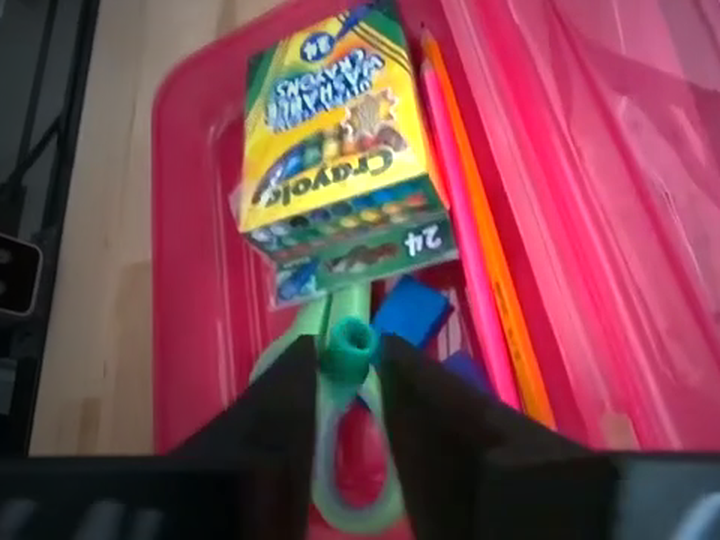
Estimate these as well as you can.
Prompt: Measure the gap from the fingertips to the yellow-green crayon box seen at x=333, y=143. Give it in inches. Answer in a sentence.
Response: Right now, the yellow-green crayon box seen at x=333, y=143 is 3.7in from the gripper tips.

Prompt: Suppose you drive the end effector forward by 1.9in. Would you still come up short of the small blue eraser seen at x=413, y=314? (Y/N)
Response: Y.

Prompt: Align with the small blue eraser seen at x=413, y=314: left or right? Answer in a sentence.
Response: Measured against the claw, the small blue eraser seen at x=413, y=314 lies right.

